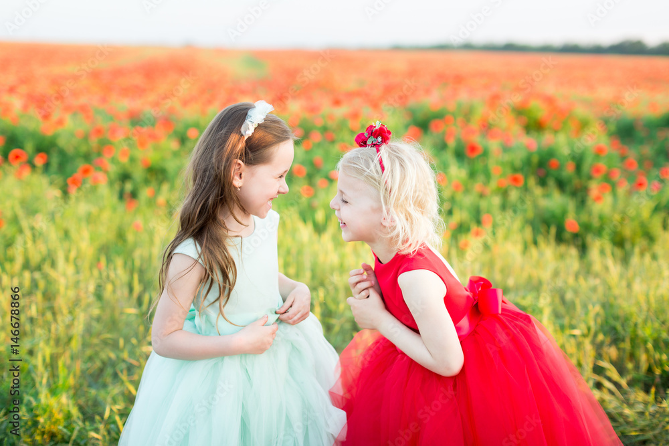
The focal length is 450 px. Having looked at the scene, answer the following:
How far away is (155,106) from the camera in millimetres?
6574

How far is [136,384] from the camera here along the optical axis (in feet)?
7.90

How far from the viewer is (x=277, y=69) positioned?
12.0 metres

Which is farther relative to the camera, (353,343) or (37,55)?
(37,55)

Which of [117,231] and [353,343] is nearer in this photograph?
[353,343]

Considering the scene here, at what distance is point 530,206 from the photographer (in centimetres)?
430

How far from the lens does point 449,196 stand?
4.40 m

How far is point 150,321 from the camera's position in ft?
8.79

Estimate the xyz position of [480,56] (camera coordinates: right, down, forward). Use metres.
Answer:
(6.44, -7.37, 19.94)

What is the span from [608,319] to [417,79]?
8.67 meters

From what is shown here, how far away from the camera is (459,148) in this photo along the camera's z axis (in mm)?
5691

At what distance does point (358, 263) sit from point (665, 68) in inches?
704

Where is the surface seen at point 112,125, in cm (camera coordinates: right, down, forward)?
(-255, -112, 516)

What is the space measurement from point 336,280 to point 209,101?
4.56m

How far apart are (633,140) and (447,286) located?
325 inches

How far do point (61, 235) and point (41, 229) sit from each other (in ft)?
0.60

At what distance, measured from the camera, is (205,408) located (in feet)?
5.32

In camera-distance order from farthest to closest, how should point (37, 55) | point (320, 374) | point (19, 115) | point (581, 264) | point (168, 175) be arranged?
point (37, 55) → point (19, 115) → point (168, 175) → point (581, 264) → point (320, 374)

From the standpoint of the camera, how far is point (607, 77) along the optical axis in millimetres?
13430

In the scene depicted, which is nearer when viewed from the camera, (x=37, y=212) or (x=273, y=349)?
(x=273, y=349)

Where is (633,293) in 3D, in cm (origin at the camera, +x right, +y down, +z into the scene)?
(188, 44, 283)

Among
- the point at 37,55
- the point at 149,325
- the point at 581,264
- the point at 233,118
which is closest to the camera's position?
the point at 233,118

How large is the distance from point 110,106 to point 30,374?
4715 millimetres
